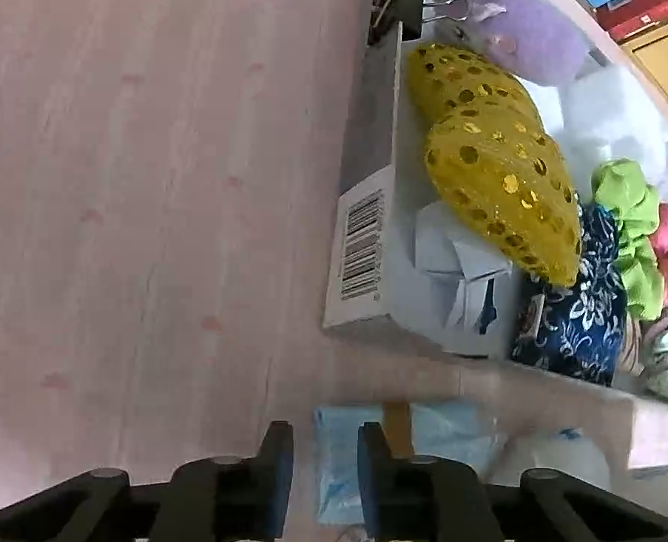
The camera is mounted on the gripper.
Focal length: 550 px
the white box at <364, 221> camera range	18 centimetres
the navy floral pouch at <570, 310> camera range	23 centimetres
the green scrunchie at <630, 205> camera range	27 centimetres
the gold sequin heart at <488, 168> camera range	17 centimetres
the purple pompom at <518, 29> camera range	20 centimetres
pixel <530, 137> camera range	18 centimetres
